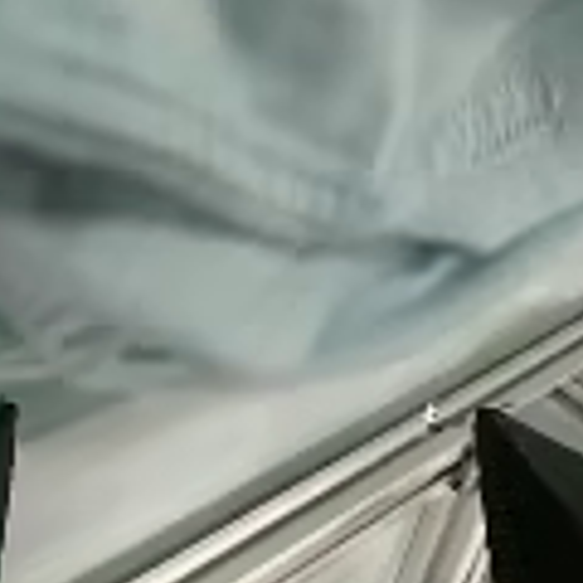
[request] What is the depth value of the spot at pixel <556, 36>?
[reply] 0.264 m
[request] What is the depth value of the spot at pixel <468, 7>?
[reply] 0.234 m
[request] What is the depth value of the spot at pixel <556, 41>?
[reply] 0.265 m
